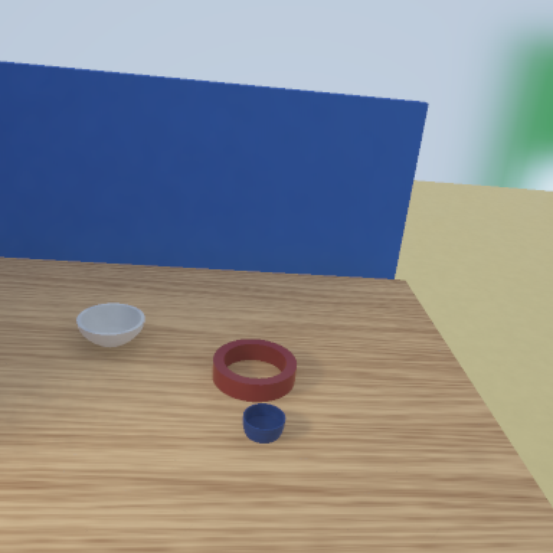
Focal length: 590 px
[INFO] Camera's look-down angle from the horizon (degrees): 24
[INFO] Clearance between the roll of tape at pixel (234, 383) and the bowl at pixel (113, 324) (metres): 0.103
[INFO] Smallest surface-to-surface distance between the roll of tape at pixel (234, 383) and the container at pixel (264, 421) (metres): 0.028
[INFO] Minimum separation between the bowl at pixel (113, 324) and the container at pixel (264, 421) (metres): 0.191
